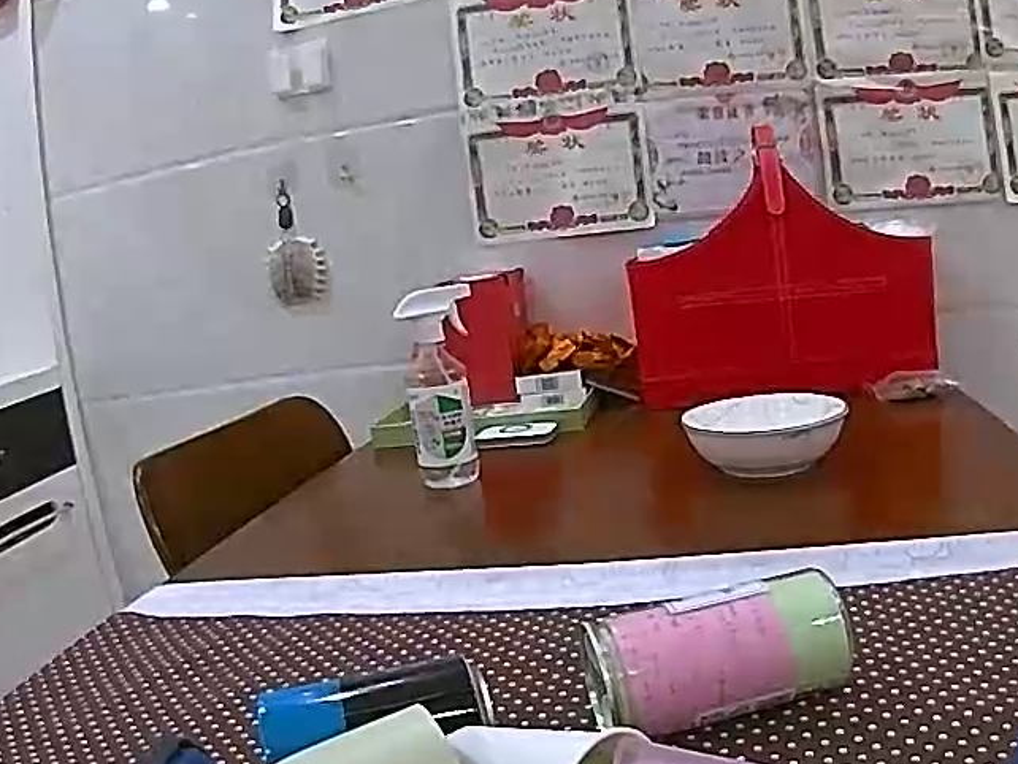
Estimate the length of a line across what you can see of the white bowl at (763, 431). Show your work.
Real span ~ 14.8 cm
Edge pixels: (693, 445), (842, 428)
Span in the image = sqrt((842 - 693)**2 + (445 - 428)**2) = 150 px
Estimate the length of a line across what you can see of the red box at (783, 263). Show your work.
Real span ~ 41.8 cm
Edge pixels: (625, 277), (931, 251)
Span in the image = sqrt((931 - 625)**2 + (277 - 251)**2) = 307 px
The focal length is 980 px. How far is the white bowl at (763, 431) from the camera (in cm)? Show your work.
Distance from the camera = focal length * real span / span in the image = 980 * 14.8 / 150 = 96.7 cm
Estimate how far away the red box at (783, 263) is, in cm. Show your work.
Distance from the camera = focal length * real span / span in the image = 980 * 41.8 / 307 = 133.4 cm
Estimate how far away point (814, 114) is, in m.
1.398
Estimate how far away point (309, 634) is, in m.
0.688
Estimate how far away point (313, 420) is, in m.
1.335
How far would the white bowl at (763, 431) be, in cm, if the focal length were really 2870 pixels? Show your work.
Distance from the camera = focal length * real span / span in the image = 2870 * 14.8 / 150 = 283.2 cm
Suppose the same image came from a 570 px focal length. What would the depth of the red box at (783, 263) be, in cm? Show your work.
Distance from the camera = focal length * real span / span in the image = 570 * 41.8 / 307 = 77.6 cm
